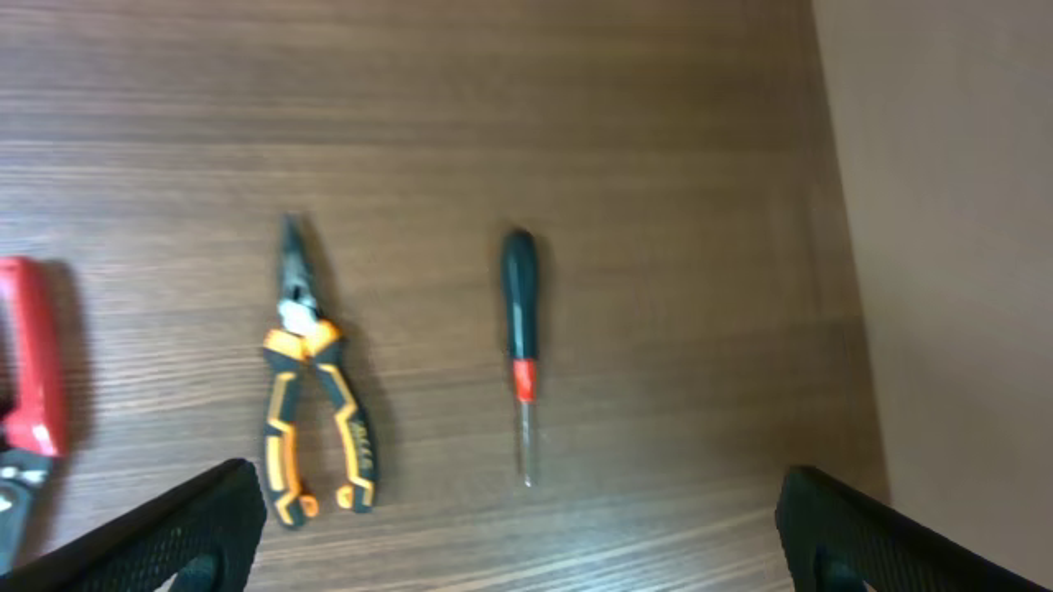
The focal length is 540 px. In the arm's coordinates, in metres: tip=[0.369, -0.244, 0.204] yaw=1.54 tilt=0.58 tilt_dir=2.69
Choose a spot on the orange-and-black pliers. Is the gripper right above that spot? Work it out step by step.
Orange-and-black pliers: at (305, 342)
Where the gripper would land: (423, 388)
Offset right in the image ≈ -0.062 m
Offset up in the image ≈ 0.025 m
Image right, in the arm's axes = (cos(yaw), sin(yaw)) = (cos(1.54), sin(1.54)) = (0.031, 1.000)
Image up, in the arm's axes = (-sin(yaw), cos(yaw)) = (-1.000, 0.031)
Move = offset right × image right + offset up × image up = -0.062 × (0.031, 1.000) + 0.025 × (-1.000, 0.031) = (-0.027, -0.061) m
Goal = tip + move = (0.369, -0.244) + (-0.027, -0.061) = (0.342, -0.305) m
Distance to move = √((-0.027)² + (-0.061)²) = 0.067 m
Lined up (within 0.02 m)? 0.067 ≥ 0.02, so no
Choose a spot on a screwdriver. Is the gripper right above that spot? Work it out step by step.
Screwdriver: at (520, 254)
Where the gripper would land: (423, 388)
Offset right in the image ≈ 0.053 m
Offset up in the image ≈ 0.078 m
Image right, in the arm's axes = (cos(yaw), sin(yaw)) = (cos(1.54), sin(1.54)) = (0.031, 1.000)
Image up, in the arm's axes = (-sin(yaw), cos(yaw)) = (-1.000, 0.031)
Move = offset right × image right + offset up × image up = 0.053 × (0.031, 1.000) + 0.078 × (-1.000, 0.031) = (-0.076, 0.055) m
Goal = tip + move = (0.369, -0.244) + (-0.076, 0.055) = (0.293, -0.189) m
Distance to move = √((-0.076)² + 0.055²) = 0.094 m
Lined up (within 0.02 m)? 0.094 ≥ 0.02, so no
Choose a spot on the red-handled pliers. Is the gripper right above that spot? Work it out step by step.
Red-handled pliers: at (35, 421)
Where the gripper would land: (423, 388)
Offset right in the image ≈ -0.181 m
Offset up in the image ≈ -0.014 m
Image right, in the arm's axes = (cos(yaw), sin(yaw)) = (cos(1.54), sin(1.54)) = (0.031, 1.000)
Image up, in the arm's axes = (-sin(yaw), cos(yaw)) = (-1.000, 0.031)
Move = offset right × image right + offset up × image up = -0.181 × (0.031, 1.000) + (-0.014) × (-1.000, 0.031) = (0.008, -0.181) m
Goal = tip + move = (0.369, -0.244) + (0.008, -0.181) = (0.377, -0.425) m
Distance to move = √(0.008² + (-0.181)²) = 0.181 m
Lined up (within 0.02 m)? 0.181 ≥ 0.02, so no
